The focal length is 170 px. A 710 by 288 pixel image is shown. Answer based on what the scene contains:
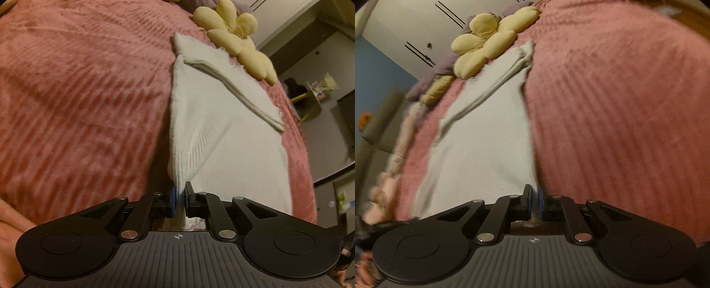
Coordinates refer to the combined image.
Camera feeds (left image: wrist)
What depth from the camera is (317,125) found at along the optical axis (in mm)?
1687

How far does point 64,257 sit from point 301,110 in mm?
2813

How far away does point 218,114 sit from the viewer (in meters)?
0.304

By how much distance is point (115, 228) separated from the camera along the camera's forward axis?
0.070 m

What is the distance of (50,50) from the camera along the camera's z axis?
177mm

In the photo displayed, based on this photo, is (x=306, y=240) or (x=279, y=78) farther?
(x=279, y=78)

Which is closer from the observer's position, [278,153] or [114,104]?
[114,104]

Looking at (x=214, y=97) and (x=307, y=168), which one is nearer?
(x=214, y=97)

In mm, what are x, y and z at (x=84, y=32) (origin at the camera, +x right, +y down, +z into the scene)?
(-189, -229, 234)

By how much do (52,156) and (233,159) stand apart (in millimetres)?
267

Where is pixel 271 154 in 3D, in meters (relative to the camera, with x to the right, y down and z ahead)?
(0.233, 0.021, 0.367)

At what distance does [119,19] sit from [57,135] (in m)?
0.350

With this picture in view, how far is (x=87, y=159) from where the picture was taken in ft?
0.551

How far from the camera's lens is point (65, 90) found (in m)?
0.173

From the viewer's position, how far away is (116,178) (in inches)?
6.86

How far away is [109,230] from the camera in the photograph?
0.212 feet

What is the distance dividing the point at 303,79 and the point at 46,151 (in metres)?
3.278
